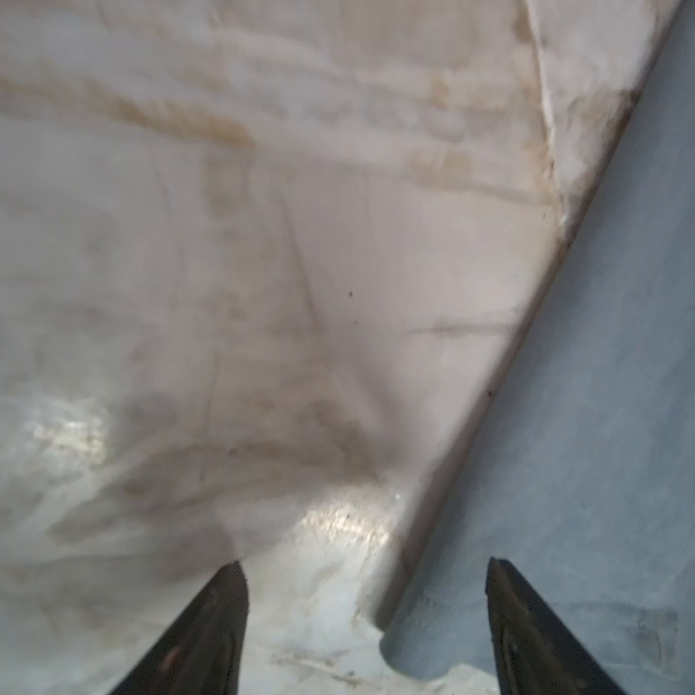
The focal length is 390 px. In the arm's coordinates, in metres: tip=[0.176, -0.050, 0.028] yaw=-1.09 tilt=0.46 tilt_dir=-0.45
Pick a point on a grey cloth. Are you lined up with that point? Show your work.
Grey cloth: at (694, 406)
Going straight down, the gripper lands at: (338, 538)
Gap right in the picture ≈ 0.133 m
Gap up in the picture ≈ 0.025 m
Picture right, in the arm's axes = (cos(yaw), sin(yaw)) = (cos(-1.09), sin(-1.09)) = (0.462, -0.887)
Picture up, in the arm's axes = (-sin(yaw), cos(yaw)) = (0.887, 0.462)
Move = gap right × picture right + gap up × picture up = 0.133 × (0.462, -0.887) + 0.025 × (0.887, 0.462) = (0.084, -0.106) m
Goal = tip + move = (0.176, -0.050) + (0.084, -0.106) = (0.260, -0.156) m
Distance to move = √(0.084² + (-0.106)²) = 0.135 m
Lined up (within 0.02 m)? 0.135 ≥ 0.02, so no
